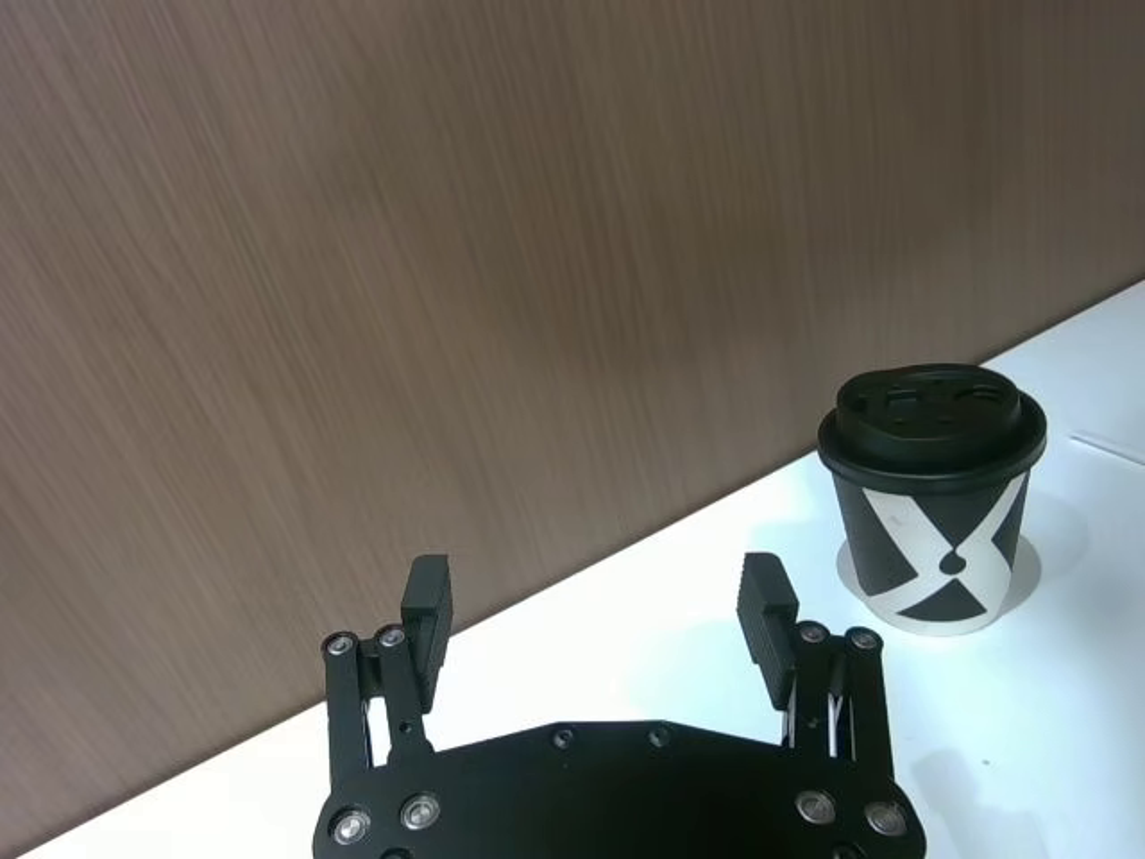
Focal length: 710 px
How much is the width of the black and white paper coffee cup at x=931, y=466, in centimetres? 8.0
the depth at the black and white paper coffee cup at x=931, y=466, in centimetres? 27.8
